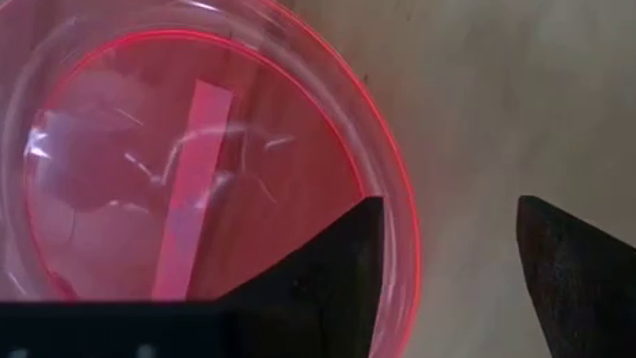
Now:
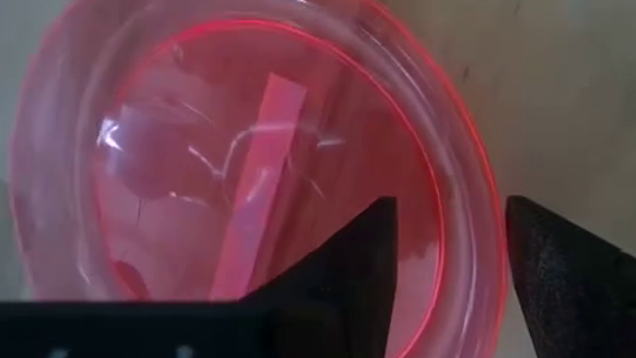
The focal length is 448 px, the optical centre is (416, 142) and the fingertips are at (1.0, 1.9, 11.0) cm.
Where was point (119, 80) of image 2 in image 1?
[43, 91]
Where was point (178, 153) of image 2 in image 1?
[114, 160]
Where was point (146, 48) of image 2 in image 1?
[70, 60]
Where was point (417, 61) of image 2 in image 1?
[330, 65]
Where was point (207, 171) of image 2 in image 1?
[145, 177]
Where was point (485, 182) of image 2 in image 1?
[399, 175]
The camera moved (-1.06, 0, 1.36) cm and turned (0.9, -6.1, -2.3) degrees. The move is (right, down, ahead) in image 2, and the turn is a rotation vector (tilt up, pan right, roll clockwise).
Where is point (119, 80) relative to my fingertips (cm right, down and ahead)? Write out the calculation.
Match in image 1: (43, 91)
Lens distortion: small
Corrected for the turn = (43, 91) rotated by (-0.9, 6.1, 2.3) degrees = (120, 89)
Parallax in y = 89 - 80 = 9 px, too small to triangulate
Estimated depth ~ 12.4 cm
Right of the camera = (x - centre x) * depth / focal length = (119 - 416) * 12.4 / 448 = -8.2 cm
Down from the camera = (y - centre y) * depth / focal length = (80 - 142) * 12.4 / 448 = -1.7 cm
Offset = (right, down, depth) - fingertips = (-8.2, -1.7, 12.4) - (1.0, 1.9, 11.0) = (-9.2, -3.6, 1.4) cm
Would closing now pinch that exact spot? no
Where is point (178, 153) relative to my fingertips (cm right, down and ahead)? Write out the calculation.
Match in image 1: (114, 160)
Lens distortion: small
Corrected for the turn = (114, 160) rotated by (-0.9, 6.1, 2.3) degrees = (178, 155)
Parallax in y = 155 - 153 = 2 px, too small to triangulate
Estimated depth ~ 12.3 cm
Right of the camera = (x - centre x) * depth / focal length = (178 - 416) * 12.3 / 448 = -6.5 cm
Down from the camera = (y - centre y) * depth / focal length = (153 - 142) * 12.3 / 448 = 0.3 cm
Offset = (right, down, depth) - fingertips = (-6.5, 0.3, 12.3) - (1.0, 1.9, 11.0) = (-7.5, -1.6, 1.3) cm
Would closing now pinch that exact spot? no
